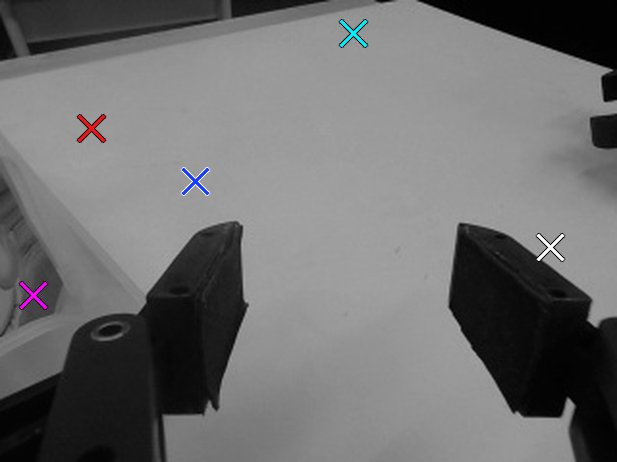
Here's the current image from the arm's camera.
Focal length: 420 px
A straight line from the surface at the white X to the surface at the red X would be 31.5 cm long.
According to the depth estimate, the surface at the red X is 29.9 cm from the camera.
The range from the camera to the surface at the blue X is 26.4 cm.
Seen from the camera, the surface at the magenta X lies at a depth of 16.4 cm.
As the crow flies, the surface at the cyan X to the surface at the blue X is 30.9 cm.
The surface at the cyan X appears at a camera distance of 47.2 cm.
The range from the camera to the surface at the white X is 24.6 cm.
